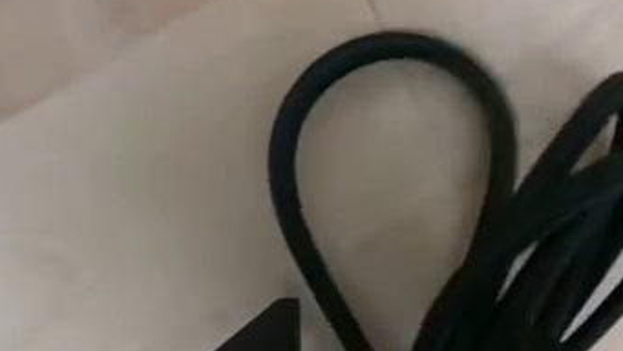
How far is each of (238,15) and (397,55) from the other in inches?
1.05

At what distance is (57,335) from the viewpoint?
0.11 meters

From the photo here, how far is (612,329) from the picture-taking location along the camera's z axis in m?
0.12

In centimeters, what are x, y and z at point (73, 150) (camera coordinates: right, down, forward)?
(-4.0, -0.4, 10.0)

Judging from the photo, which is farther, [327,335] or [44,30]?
[327,335]

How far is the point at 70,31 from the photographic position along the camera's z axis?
0.312ft

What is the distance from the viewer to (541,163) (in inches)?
3.98

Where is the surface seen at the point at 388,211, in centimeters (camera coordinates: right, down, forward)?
(1.4, 0.7, 11.0)

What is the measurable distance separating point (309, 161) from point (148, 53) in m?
0.03

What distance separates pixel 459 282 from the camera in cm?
9.7

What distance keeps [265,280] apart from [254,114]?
0.104 ft

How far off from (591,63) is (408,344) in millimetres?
64

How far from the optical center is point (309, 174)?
10.6cm

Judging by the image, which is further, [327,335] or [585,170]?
[327,335]

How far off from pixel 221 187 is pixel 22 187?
1.33 inches

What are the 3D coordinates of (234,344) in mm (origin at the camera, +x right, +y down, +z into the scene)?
(-11, 24, 81)

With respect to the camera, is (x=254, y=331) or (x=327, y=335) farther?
(x=327, y=335)

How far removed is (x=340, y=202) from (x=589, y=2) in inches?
2.16

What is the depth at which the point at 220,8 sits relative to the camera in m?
0.10

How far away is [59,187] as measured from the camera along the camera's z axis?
4.01 inches

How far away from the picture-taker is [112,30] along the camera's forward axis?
0.314 feet
